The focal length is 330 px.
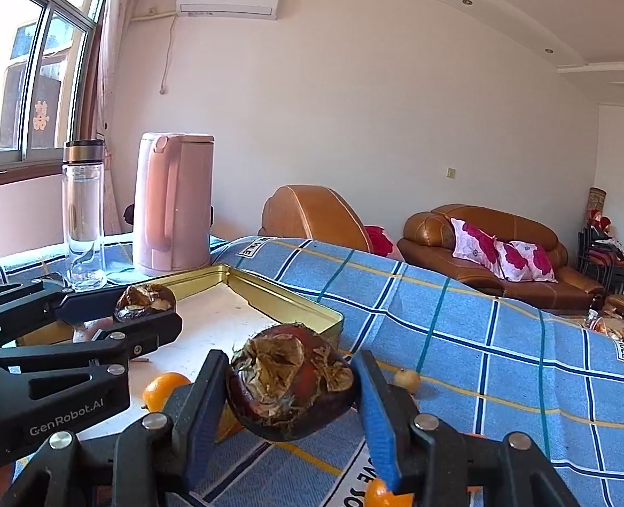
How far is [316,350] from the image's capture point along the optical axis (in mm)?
106

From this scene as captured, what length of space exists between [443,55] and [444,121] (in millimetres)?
662

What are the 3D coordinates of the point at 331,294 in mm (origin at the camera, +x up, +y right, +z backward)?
(-55, 26, -438)

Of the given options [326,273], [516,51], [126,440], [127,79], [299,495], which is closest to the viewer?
[126,440]

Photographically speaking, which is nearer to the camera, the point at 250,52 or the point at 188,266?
the point at 188,266

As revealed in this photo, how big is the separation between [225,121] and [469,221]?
7.150 ft

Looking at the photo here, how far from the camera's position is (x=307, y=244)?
1.763 ft

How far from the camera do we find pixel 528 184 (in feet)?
9.590

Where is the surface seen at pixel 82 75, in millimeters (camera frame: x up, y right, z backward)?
(1255, -1519, -1574)

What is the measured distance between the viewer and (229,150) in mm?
2411

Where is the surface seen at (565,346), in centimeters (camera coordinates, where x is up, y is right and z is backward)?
(-11.4, 33.7, -32.3)

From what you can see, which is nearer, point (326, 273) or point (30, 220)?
point (326, 273)

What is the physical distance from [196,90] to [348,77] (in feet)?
3.951

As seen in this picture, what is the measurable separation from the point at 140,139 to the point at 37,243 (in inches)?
51.26

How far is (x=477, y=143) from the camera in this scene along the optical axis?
2.732 metres

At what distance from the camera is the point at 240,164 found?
2457 mm

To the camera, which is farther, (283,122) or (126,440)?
(283,122)

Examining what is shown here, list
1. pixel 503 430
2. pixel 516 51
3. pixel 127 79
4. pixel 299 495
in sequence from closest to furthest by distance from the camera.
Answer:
1. pixel 299 495
2. pixel 503 430
3. pixel 127 79
4. pixel 516 51

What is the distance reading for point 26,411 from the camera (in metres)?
0.064

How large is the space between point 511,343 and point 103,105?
8.250 ft

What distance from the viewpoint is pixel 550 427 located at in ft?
0.752

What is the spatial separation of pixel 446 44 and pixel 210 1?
208.1 centimetres

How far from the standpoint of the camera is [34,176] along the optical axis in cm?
122.4
